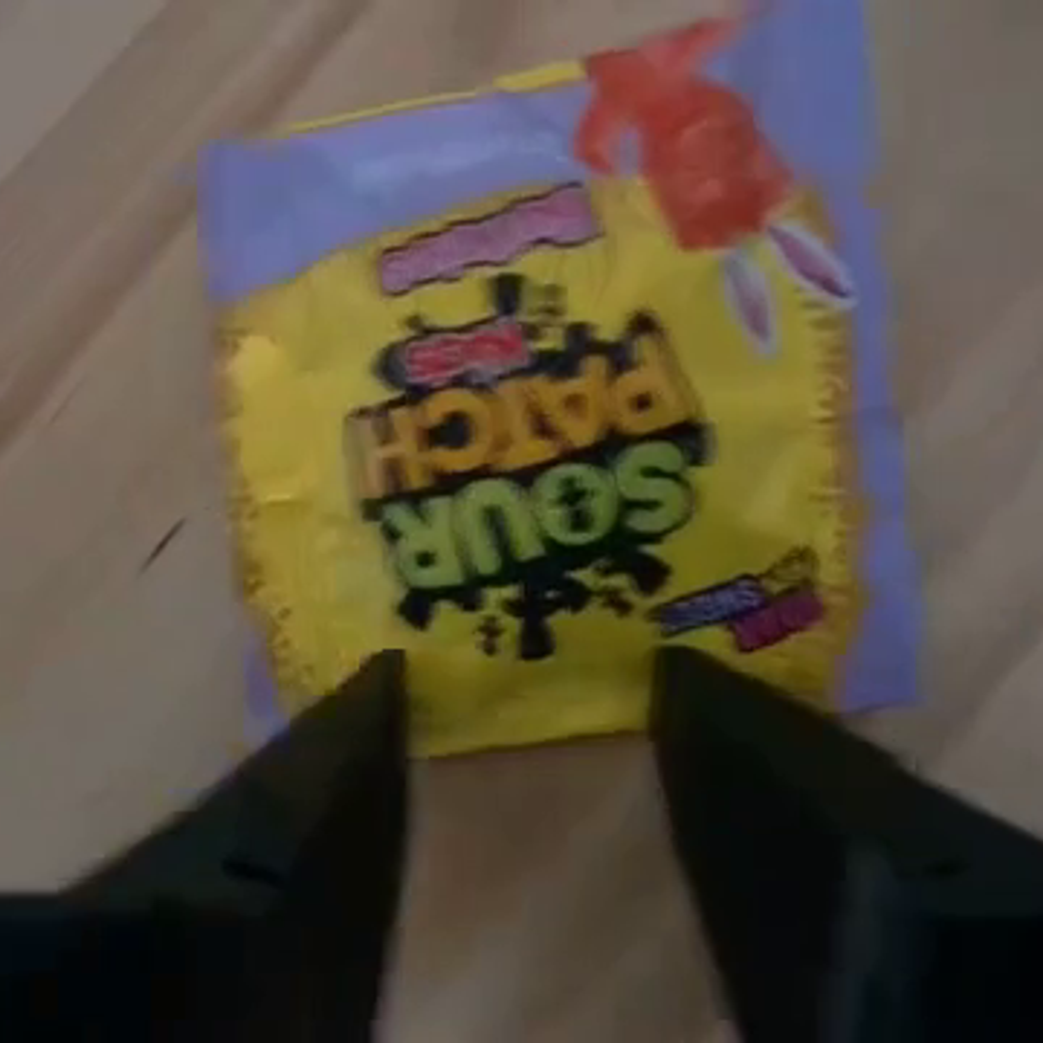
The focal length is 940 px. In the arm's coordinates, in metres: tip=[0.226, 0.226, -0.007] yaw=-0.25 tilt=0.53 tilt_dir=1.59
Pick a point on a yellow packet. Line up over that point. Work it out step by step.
Yellow packet: pixel (514, 696)
Going straight down, the gripper lands at: (522, 695)
Gap right in the image ≈ 0.000 m
Gap up in the image ≈ 0.000 m
Image right, in the arm's axes = (cos(yaw), sin(yaw)) = (cos(-0.25), sin(-0.25)) = (0.969, -0.247)
Image up, in the arm's axes = (-sin(yaw), cos(yaw)) = (0.247, 0.969)
Move = gap right · image right + gap up · image up = 0.000 · (0.969, -0.247) + 0.000 · (0.247, 0.969) = (0.000, 0.000) m
Goal = tip + move = (0.226, 0.226) + (0.000, 0.000) = (0.226, 0.226) m
Distance to move = √(0.000² + 0.000²) = 0.000 m
Lined up before the move (within 0.02 m)? 0.000 < 0.02, so yes
